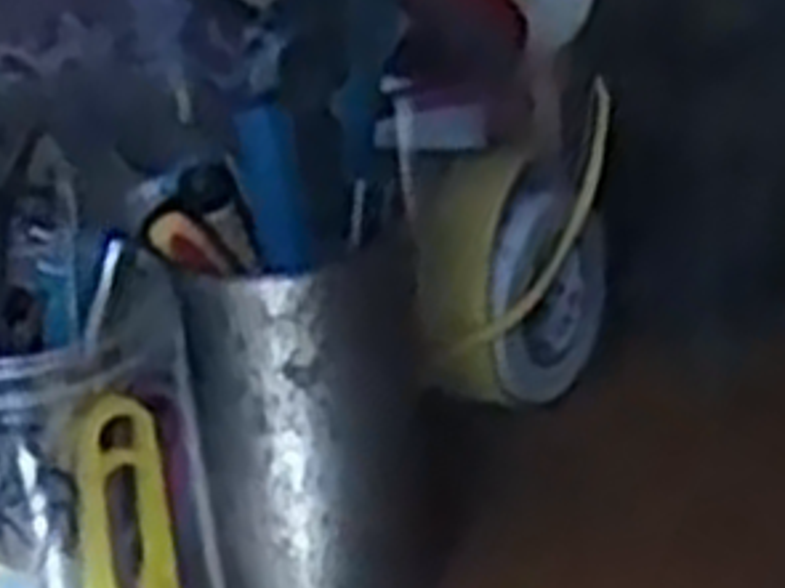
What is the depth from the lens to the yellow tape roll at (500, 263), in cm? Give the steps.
Edges: (597, 79), (447, 391)
Physical size across the line of sight: about 10.7 cm
Size in the image = sqrt((597 - 447)^2 + (391 - 79)^2) = 346 px
Focal length: about 2080 px
Distance from the camera = focal length * physical size / size in the image = 2080 * 10.7 / 346 = 64.3 cm
